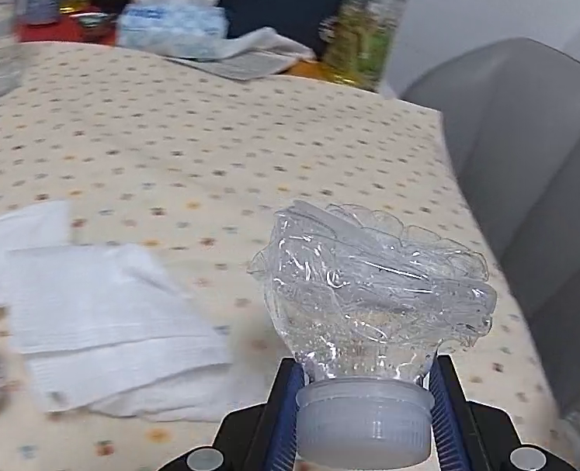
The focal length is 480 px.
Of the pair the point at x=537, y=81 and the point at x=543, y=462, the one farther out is the point at x=537, y=81.
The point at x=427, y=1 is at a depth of 0.945 m.
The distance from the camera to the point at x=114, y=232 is 0.297 m.
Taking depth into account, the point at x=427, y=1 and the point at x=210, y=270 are 0.921 m apart.
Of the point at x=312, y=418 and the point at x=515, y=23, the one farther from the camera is the point at x=515, y=23.
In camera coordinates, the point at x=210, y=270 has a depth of 0.289 m.
